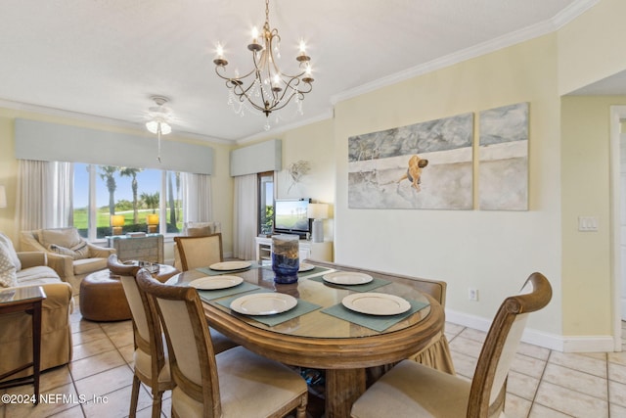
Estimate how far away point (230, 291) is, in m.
1.540
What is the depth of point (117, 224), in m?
4.941
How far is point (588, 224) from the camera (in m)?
2.363
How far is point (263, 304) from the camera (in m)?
1.314
